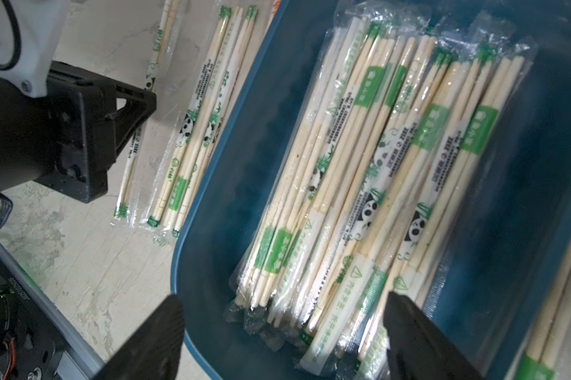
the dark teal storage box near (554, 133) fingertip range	163 mm
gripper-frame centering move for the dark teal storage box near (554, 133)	139 mm to the right, then 25 mm up
